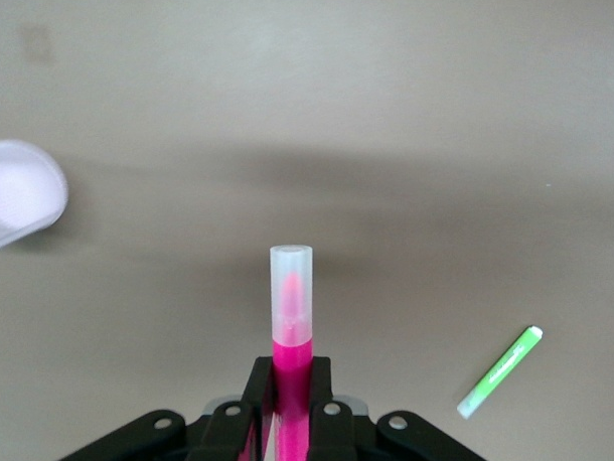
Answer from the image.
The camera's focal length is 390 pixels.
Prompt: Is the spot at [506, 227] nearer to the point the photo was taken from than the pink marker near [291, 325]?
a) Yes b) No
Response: b

